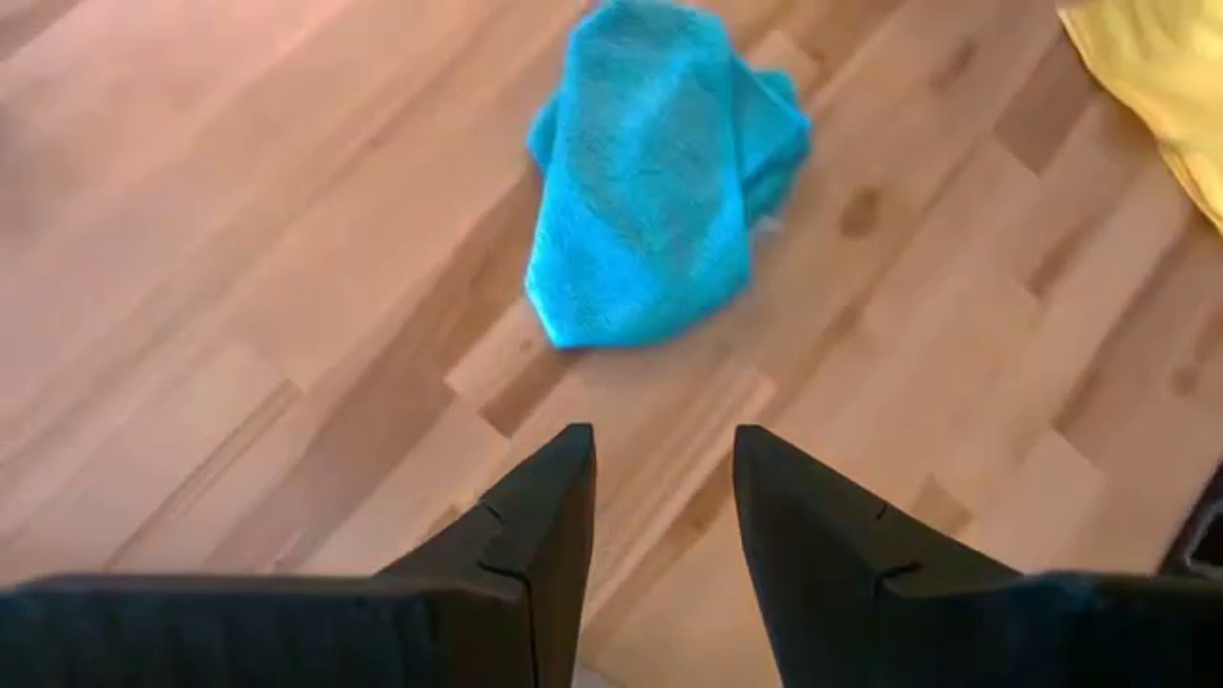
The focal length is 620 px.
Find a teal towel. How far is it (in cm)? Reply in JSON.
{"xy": [669, 144], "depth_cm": 31.6}
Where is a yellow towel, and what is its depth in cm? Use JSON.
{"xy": [1149, 41], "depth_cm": 39.1}
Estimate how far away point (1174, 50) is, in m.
0.388
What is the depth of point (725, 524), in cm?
31.6
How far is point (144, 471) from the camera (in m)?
0.285
